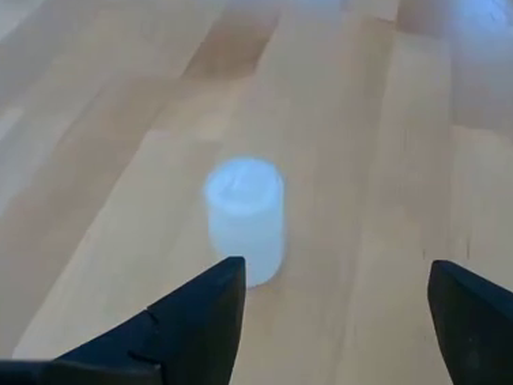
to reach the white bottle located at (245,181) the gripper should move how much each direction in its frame 3.2 centimeters left, 0.3 centimeters up, 7.4 centimeters forward.
